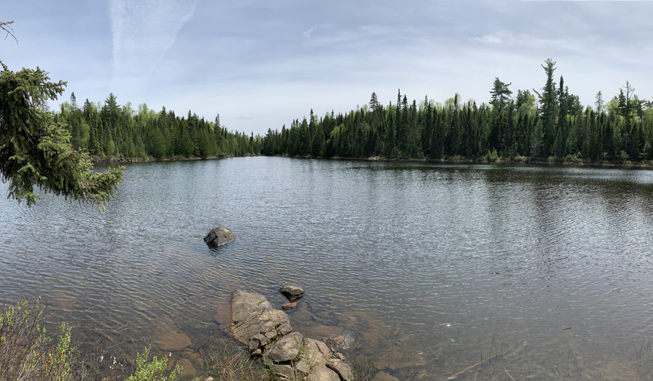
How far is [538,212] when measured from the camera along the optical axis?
3139 cm

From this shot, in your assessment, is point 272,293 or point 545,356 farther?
point 272,293

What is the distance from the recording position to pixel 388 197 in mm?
40094

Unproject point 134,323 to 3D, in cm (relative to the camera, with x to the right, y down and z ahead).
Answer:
(-630, 436, 1172)

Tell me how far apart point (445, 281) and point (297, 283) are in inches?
258

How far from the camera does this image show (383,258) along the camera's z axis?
18891 mm

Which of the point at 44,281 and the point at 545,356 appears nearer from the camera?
the point at 545,356

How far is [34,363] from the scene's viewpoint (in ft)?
21.5

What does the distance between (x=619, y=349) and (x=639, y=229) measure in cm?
2001

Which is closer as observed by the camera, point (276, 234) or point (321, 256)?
point (321, 256)

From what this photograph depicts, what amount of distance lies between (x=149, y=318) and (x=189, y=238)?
10763mm

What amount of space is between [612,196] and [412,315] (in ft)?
134

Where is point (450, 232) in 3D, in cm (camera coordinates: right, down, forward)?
(839, 285, 2419)

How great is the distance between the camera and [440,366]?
982 cm

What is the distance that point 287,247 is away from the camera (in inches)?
805

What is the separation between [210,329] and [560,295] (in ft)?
44.9

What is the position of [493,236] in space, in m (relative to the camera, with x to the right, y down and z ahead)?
(10.95, 3.01, 23.47)

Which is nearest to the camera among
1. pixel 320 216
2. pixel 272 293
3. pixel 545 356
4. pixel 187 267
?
pixel 545 356

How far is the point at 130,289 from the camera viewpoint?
14461mm

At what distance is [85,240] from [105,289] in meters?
8.77

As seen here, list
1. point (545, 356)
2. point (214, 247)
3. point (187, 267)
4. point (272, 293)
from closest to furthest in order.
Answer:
point (545, 356) < point (272, 293) < point (187, 267) < point (214, 247)

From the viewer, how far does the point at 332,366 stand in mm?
9234

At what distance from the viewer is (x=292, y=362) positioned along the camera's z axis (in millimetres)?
9320
